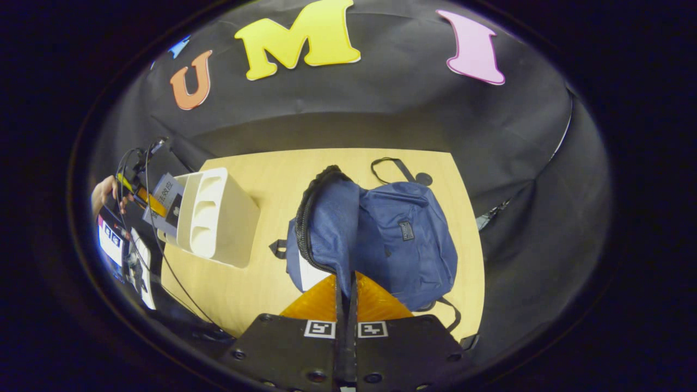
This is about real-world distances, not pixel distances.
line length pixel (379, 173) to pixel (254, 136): 49.7 centimetres
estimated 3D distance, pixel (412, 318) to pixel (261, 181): 64.1 centimetres
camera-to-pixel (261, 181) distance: 58.6 centimetres
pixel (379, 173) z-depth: 55.6 centimetres
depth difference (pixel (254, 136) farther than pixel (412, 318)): 50.0 centimetres
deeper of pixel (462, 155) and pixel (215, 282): Pixel (462, 155)
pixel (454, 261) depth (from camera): 34.2 centimetres
